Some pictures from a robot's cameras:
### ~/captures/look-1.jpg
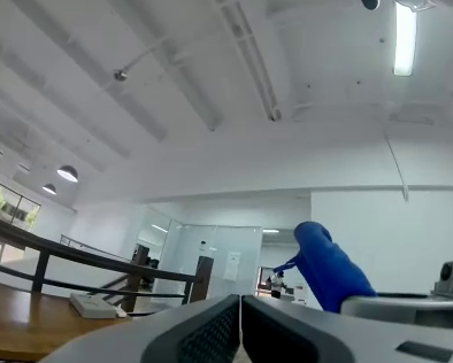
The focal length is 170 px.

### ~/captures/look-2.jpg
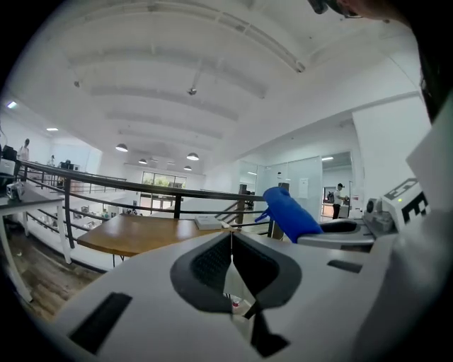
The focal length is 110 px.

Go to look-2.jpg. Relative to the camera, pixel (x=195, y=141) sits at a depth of 503 cm.
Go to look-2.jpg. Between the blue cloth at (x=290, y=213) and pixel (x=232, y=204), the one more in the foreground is the blue cloth at (x=290, y=213).
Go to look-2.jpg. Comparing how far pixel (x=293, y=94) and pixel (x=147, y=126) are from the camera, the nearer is pixel (x=293, y=94).
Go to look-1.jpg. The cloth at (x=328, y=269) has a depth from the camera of 12 cm.
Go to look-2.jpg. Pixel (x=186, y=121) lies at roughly 371 cm from the camera.
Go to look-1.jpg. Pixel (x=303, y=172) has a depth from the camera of 191 cm.
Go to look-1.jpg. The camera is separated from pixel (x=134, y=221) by 357 cm.
